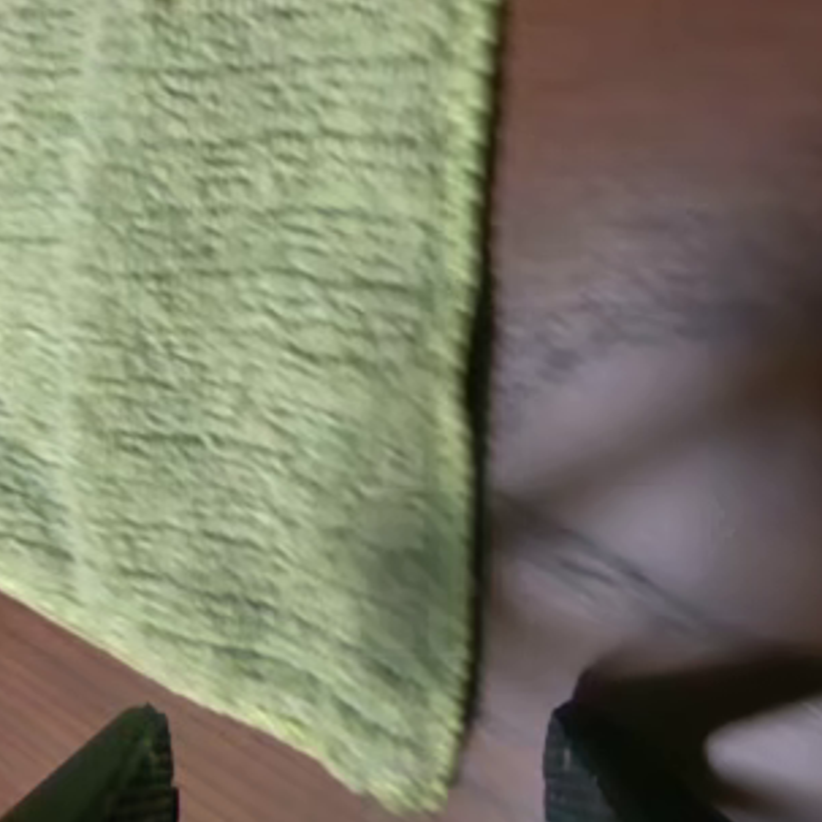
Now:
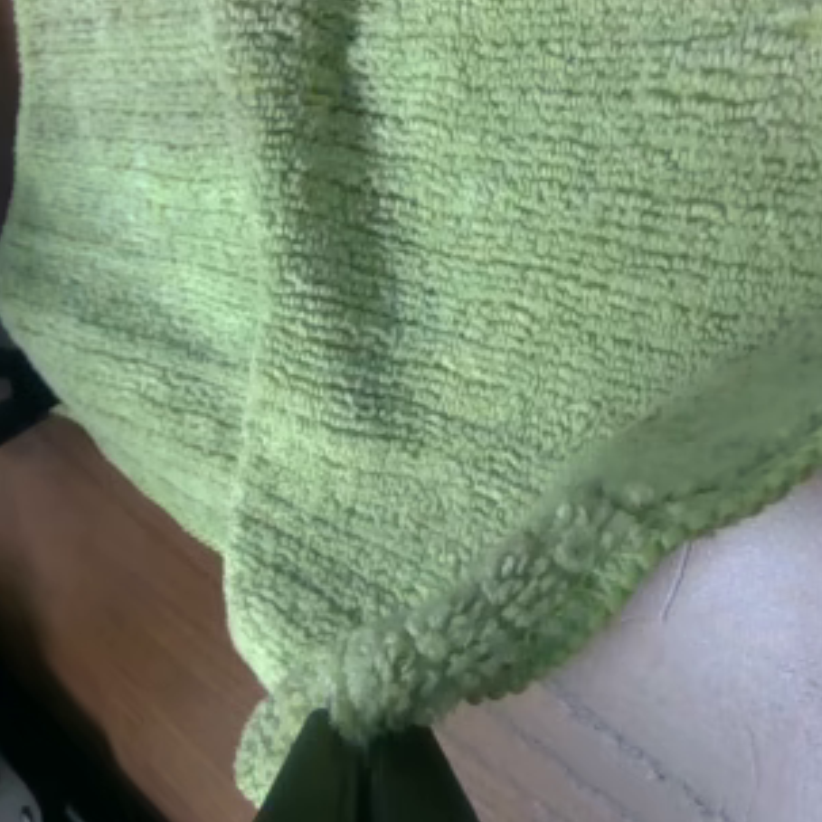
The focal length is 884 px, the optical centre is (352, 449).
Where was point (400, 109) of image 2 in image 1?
out of view
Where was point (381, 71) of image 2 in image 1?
out of view
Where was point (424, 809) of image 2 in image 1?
on the gripper
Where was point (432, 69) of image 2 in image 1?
out of view
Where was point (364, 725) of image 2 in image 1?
on the gripper
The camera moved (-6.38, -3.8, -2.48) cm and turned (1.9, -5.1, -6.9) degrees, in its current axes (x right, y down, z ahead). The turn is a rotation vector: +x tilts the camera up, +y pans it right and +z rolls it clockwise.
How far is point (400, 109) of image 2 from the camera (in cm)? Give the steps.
Same point in image 1: out of view, so can't triangulate
Depth ~ 15.1 cm
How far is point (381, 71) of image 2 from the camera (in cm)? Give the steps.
Same point in image 1: out of view, so can't triangulate
Depth ~ 15.2 cm
